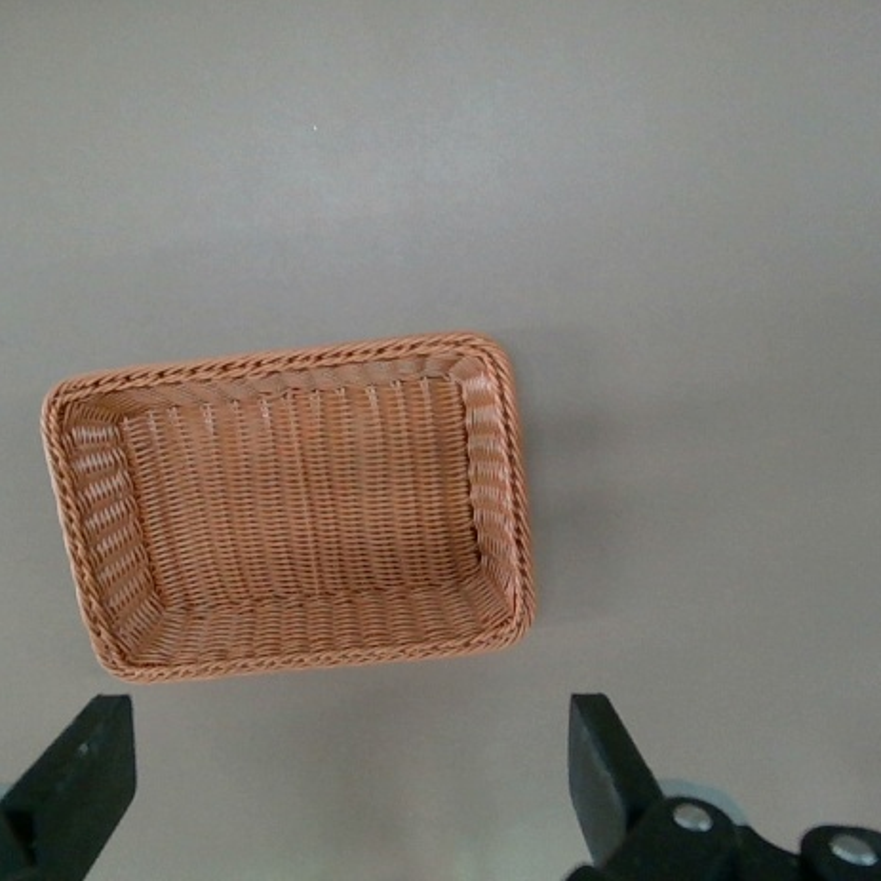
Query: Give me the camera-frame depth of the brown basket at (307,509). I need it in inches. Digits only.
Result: 23.5
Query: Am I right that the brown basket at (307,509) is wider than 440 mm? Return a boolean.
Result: False
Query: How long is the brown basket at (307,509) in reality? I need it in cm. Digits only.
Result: 34.1
